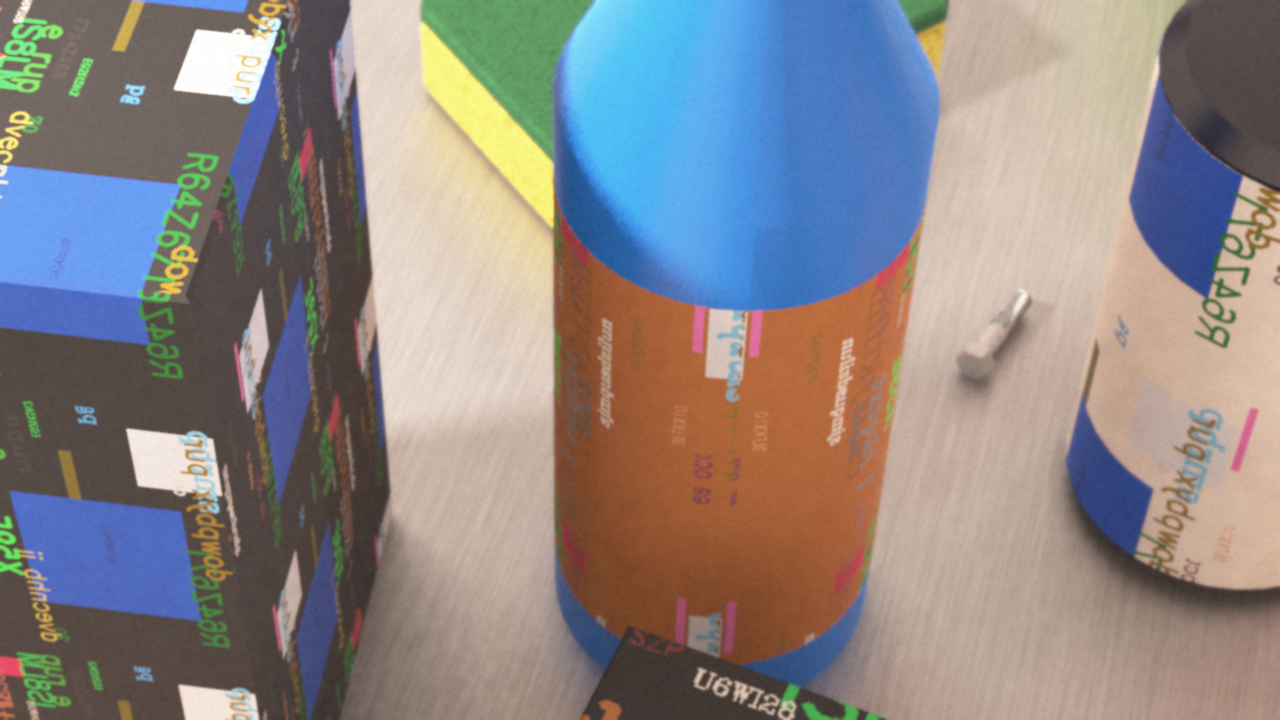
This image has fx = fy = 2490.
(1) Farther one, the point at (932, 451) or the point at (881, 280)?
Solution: Comparing how far the point at (932, 451) and the point at (881, 280) are from the camera, the farther is the point at (932, 451).
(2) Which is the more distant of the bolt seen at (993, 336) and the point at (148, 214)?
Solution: Between the bolt seen at (993, 336) and the point at (148, 214), the one lying at greater depth is the bolt seen at (993, 336).
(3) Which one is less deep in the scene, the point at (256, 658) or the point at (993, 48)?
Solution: Of the point at (256, 658) and the point at (993, 48), the one in front from the camera's view is the point at (256, 658).
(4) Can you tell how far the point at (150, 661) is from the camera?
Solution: From the lens, the point at (150, 661) is about 41.3 cm away.
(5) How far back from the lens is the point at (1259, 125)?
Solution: The camera depth at the point at (1259, 125) is 44.4 cm.
